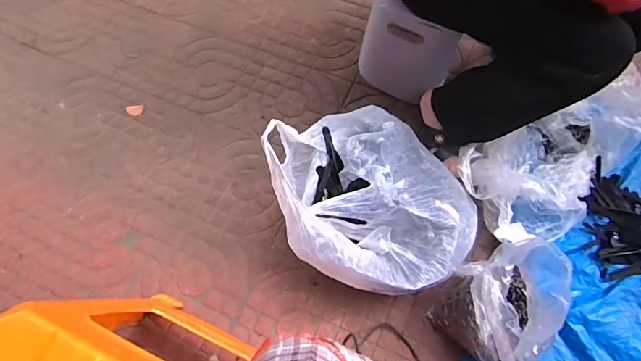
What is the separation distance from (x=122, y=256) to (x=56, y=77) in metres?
0.587

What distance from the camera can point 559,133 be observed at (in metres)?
1.033

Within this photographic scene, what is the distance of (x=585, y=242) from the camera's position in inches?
37.79

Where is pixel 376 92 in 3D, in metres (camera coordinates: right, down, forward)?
(0.145, -0.230, 1.109)

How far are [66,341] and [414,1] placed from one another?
84.1 cm

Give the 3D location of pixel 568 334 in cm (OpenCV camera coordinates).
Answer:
(52.3, 32.5, 89.4)

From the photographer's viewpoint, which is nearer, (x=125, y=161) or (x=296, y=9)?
(x=125, y=161)

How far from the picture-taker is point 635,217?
97.3cm

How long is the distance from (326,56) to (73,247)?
80.2 centimetres

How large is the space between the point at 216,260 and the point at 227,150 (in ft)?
0.924

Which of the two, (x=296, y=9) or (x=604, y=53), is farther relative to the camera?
(x=296, y=9)

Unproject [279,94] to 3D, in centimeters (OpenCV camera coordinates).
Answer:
(-10.8, -22.8, 112.2)

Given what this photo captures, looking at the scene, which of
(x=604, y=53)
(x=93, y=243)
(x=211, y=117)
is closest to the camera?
(x=604, y=53)

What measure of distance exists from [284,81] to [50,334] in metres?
0.837

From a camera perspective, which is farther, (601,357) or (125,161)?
(125,161)

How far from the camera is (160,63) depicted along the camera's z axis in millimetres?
1188

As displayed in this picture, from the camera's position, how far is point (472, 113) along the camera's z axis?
0.953 metres

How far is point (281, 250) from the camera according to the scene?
0.968 meters

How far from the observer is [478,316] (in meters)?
0.783

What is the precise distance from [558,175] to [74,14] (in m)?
1.401

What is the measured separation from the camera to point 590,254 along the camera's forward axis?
0.953 m

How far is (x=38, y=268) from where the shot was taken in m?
0.980

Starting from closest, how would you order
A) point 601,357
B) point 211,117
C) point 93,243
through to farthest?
point 601,357 < point 93,243 < point 211,117
